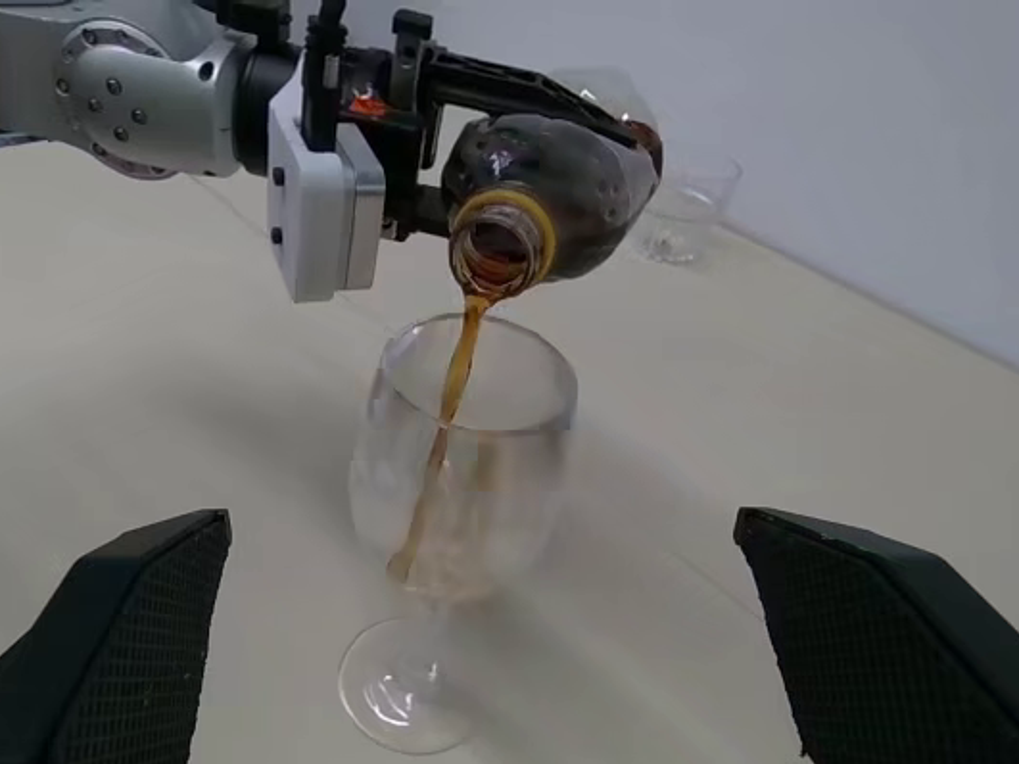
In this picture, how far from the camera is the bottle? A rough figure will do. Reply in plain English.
The distance from the camera to the bottle is 8 inches.

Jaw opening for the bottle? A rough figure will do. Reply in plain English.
A grasp on the bottle requires a jaw opening of about 2 inches.

